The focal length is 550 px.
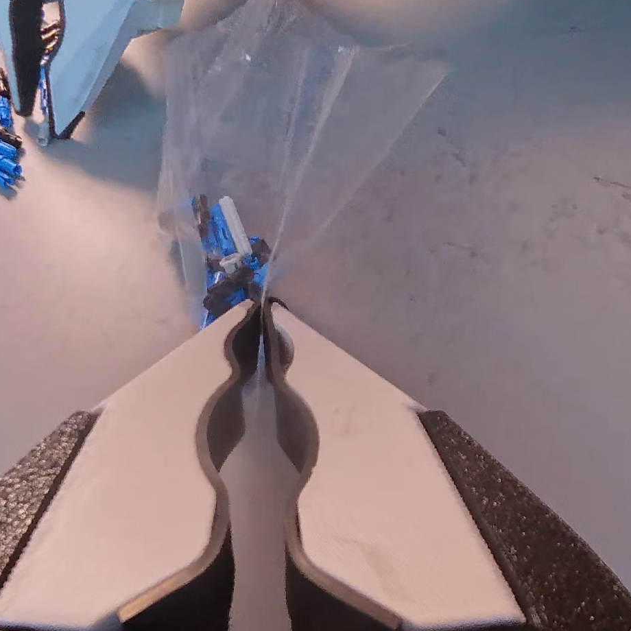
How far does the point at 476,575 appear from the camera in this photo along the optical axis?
0.07 metres

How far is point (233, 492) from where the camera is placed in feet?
0.53

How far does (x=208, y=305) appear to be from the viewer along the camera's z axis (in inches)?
7.37

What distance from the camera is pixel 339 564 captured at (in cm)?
6.9

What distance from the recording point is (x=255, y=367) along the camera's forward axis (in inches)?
4.77

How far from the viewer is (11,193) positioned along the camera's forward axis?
21.3cm

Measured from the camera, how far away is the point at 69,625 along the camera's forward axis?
2.29 inches

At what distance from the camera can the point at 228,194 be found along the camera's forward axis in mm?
217

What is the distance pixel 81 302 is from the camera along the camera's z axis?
0.19 m
